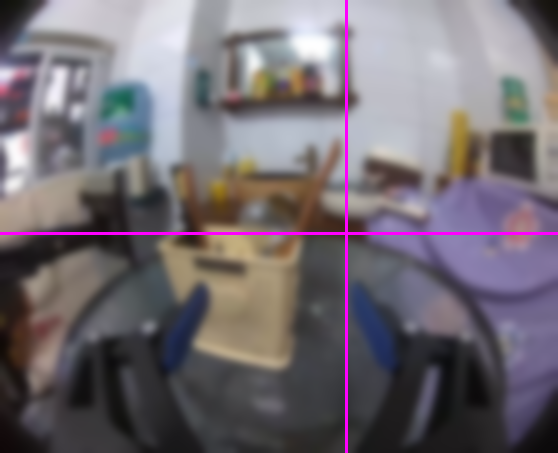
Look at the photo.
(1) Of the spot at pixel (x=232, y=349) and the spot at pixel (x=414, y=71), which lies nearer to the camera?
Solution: the spot at pixel (x=232, y=349)
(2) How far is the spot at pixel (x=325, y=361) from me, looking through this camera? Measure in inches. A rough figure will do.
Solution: 9 inches
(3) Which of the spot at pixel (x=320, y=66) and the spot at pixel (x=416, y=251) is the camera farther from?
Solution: the spot at pixel (x=320, y=66)
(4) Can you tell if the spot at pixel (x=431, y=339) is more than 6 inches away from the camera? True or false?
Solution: false
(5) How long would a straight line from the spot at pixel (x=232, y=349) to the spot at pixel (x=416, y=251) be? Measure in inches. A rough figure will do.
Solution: 25 inches
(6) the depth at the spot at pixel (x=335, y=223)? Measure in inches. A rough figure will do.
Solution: 31 inches
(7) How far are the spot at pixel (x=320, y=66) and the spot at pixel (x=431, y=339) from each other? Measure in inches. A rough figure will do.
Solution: 48 inches
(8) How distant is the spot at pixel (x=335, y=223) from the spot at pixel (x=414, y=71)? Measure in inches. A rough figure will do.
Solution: 42 inches
